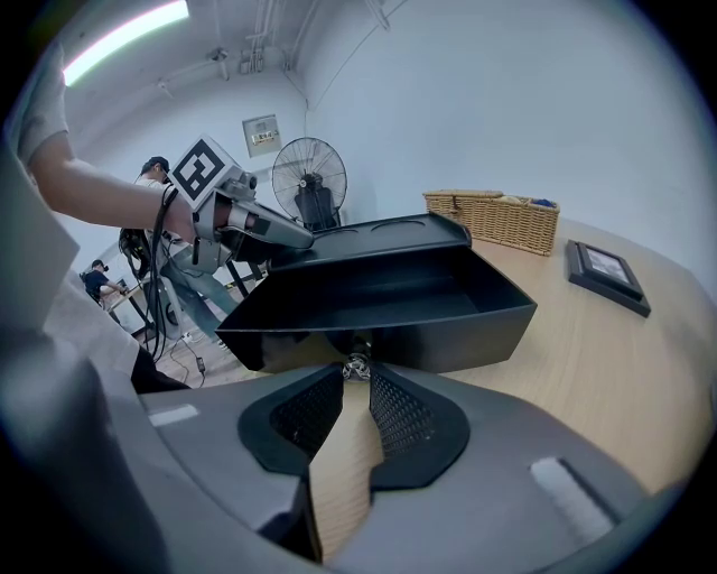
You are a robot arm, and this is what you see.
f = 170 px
Now determine: the spot at pixel (235, 173) or the spot at pixel (357, 165), which is farther from the camera?
the spot at pixel (357, 165)
Quick one: depth of the spot at pixel (308, 399)?
0.071 m
Find the depth of the spot at pixel (343, 331).
0.111 m
What's the camera's distance to the spot at pixel (297, 233)?
0.198 m
Which has the larger distance to the camera, the spot at pixel (365, 133) or the spot at pixel (240, 252)?
the spot at pixel (365, 133)
